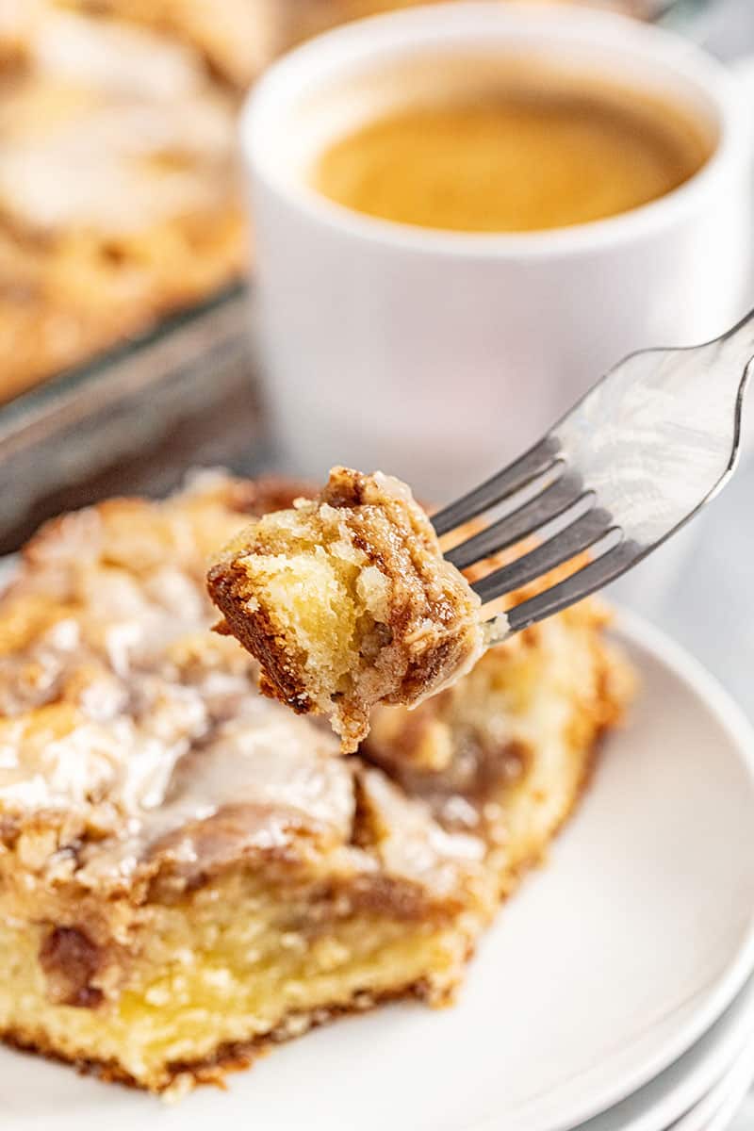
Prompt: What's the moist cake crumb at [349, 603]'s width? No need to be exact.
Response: Around 3 cm

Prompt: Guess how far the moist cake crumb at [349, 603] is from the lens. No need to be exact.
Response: Around 27 cm

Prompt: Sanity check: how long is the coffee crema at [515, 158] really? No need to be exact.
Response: Around 7 cm

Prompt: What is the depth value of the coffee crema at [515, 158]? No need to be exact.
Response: Around 41 cm

